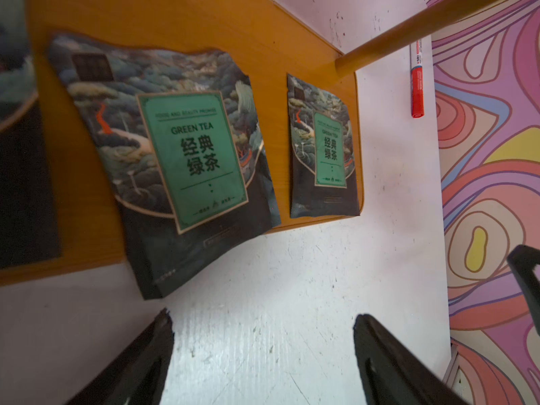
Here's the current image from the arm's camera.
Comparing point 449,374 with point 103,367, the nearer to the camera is point 103,367.
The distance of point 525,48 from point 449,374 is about 62.5 cm.
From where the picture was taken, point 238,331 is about 12.6 cm away.
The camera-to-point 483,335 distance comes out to 50.5 cm.
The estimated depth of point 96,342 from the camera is 8.3 cm.
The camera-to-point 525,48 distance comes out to 45.6 cm.
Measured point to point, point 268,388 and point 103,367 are 9.6 cm apart.
